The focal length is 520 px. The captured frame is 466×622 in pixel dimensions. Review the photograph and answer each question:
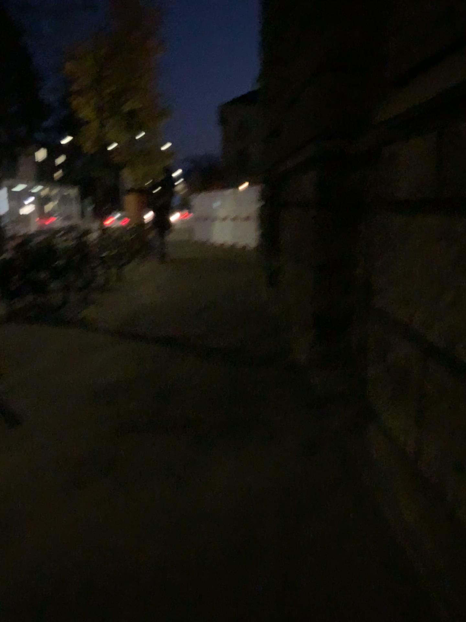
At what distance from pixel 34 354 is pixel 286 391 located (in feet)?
8.30

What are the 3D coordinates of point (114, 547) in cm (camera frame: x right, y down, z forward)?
(-47, 97, 209)

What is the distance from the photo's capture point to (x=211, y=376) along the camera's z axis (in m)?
4.14

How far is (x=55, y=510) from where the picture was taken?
7.72 ft

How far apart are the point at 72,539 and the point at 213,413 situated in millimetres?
1411

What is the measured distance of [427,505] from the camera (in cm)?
200

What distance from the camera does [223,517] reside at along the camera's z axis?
2.27m

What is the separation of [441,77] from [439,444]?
1312 mm

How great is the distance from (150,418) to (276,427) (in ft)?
2.69

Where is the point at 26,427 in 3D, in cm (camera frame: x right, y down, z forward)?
(-128, 77, 325)

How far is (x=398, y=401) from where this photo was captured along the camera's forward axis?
7.48ft

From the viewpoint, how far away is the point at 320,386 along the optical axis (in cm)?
377

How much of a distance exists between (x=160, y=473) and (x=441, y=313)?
160cm

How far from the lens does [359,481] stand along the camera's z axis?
8.28ft

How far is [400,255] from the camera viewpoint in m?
2.24

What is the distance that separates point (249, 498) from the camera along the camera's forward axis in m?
2.42

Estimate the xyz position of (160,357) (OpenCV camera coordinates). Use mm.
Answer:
(-647, 477, 4691)
